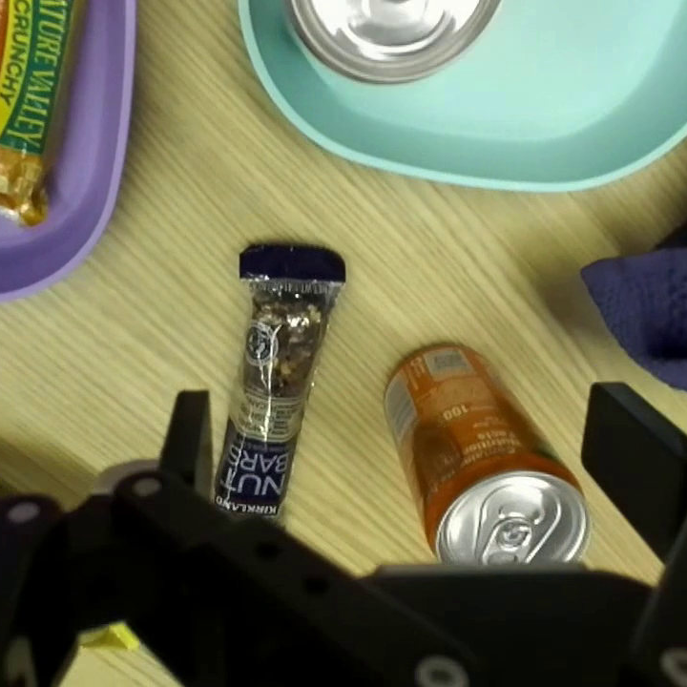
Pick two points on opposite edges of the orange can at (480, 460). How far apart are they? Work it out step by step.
Actual span: about 5.1 cm
Edges: (408, 484), (542, 440)
Span in the image = sqrt((542 - 408)^2 + (484 - 440)^2) = 141 px
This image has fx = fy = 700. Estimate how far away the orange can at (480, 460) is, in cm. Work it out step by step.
Depth = focal length * actual span / span in the image = 700 * 5.1 / 141 = 25.3 cm
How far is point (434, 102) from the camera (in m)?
0.281
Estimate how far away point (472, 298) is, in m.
0.317
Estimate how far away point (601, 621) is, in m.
0.083
